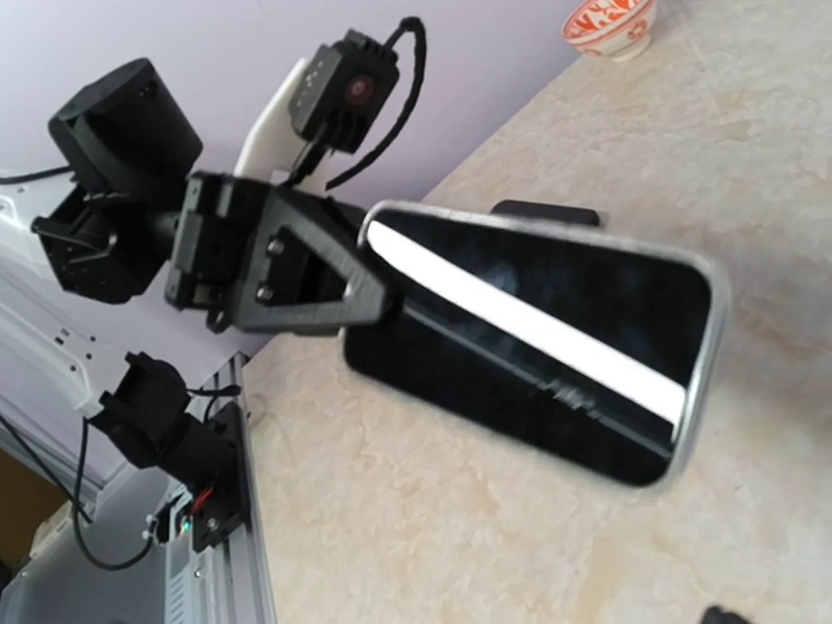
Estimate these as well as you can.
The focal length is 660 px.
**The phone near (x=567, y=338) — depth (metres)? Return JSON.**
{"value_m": 0.201}

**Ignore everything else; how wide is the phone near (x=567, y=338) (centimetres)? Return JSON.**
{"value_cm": 6.9}

